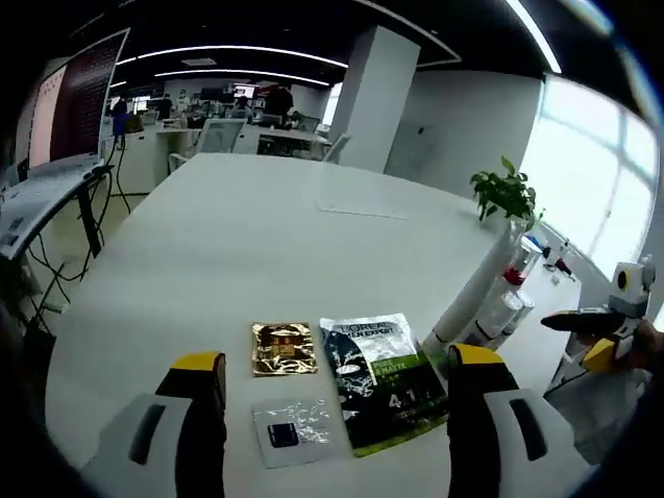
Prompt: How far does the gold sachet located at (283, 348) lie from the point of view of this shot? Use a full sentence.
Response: The gold sachet located at (283, 348) has a depth from the camera of 20.7 centimetres.

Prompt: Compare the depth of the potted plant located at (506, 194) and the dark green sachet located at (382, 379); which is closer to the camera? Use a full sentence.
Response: Of the potted plant located at (506, 194) and the dark green sachet located at (382, 379), the one in front from the camera's view is the dark green sachet.

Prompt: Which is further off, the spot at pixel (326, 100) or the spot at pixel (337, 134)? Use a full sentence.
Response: In this photo, of the spot at pixel (326, 100) and the spot at pixel (337, 134), the more distant one is the spot at pixel (326, 100).

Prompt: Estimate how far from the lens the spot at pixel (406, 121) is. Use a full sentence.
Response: The spot at pixel (406, 121) sits 327.3 centimetres from the camera.

